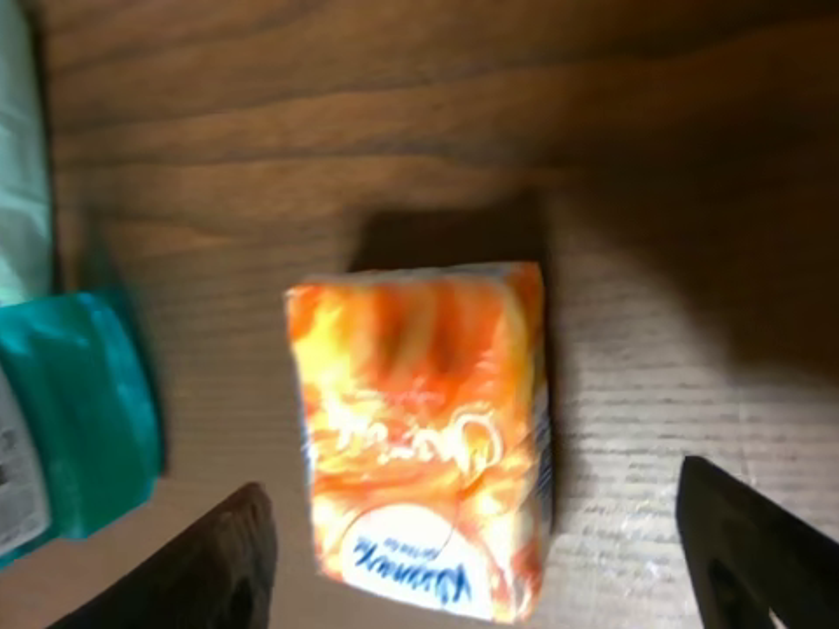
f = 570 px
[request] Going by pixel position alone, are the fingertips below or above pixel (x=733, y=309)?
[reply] below
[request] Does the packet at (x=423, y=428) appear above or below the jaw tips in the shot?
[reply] above
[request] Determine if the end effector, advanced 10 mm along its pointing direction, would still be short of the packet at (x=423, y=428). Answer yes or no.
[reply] yes
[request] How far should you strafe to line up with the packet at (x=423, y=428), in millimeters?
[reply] 6 to the left
